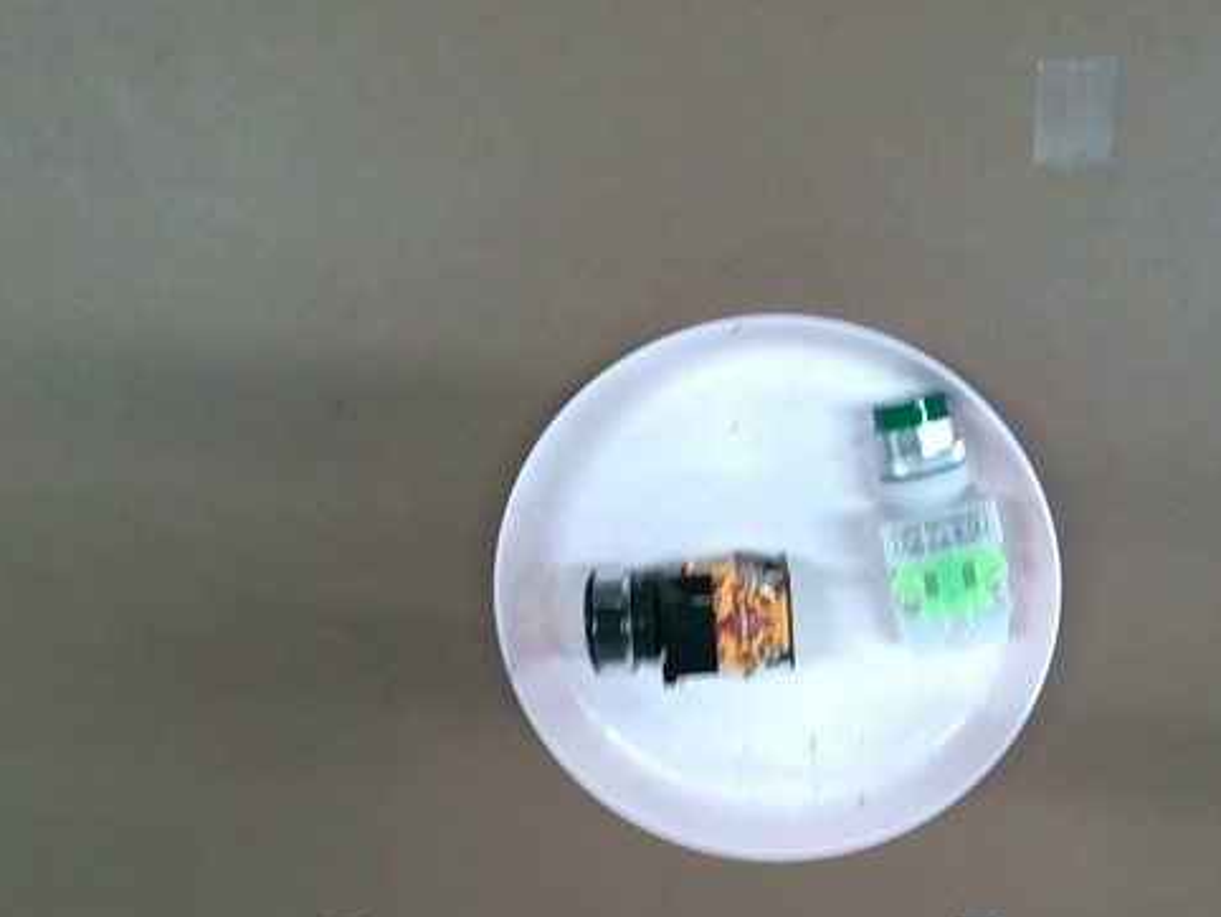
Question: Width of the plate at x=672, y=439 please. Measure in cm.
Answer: Around 18.7 centimetres, I'd say.

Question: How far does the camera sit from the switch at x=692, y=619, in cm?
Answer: Roughly 31.1 centimetres.

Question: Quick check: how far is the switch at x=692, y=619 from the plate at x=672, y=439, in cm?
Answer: About 6.0 centimetres.

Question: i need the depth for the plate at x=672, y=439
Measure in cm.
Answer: The plate at x=672, y=439 sits about 32.4 centimetres away.

